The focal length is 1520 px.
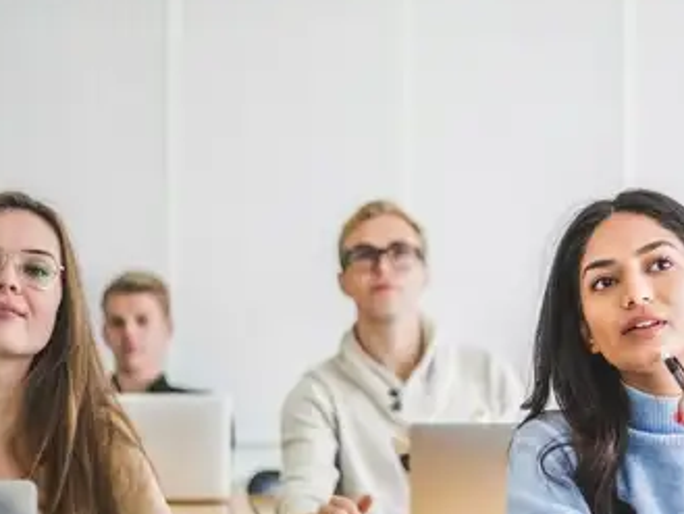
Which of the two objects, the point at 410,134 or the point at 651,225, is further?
the point at 410,134

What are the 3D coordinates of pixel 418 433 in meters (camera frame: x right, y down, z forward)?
(0.16, 0.36, 3.09)

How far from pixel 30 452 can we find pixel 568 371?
0.90 meters

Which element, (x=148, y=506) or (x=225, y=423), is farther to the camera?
(x=225, y=423)

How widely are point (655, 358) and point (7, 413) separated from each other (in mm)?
1041

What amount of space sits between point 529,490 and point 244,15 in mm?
4140

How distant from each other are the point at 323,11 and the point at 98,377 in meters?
4.03

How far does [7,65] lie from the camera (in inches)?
243

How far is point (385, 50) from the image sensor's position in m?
6.32

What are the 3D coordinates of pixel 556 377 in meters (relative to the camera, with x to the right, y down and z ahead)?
(0.37, 0.21, 2.62)

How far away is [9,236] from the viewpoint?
8.13 ft

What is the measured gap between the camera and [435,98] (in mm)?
6331

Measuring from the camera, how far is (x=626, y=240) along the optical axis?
256cm

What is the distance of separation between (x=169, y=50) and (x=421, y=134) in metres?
1.07

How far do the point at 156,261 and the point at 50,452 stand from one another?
12.5 ft

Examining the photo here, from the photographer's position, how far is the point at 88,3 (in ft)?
20.4

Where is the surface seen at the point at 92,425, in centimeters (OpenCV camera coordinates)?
(-39, 26, 242)

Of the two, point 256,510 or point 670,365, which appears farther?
point 256,510

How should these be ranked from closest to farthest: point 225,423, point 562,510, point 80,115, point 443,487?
1. point 562,510
2. point 443,487
3. point 225,423
4. point 80,115

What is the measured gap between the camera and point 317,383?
4.44 meters

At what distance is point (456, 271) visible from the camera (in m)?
6.28

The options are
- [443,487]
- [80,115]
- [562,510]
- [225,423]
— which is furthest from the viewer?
[80,115]

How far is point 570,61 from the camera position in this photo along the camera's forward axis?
252 inches
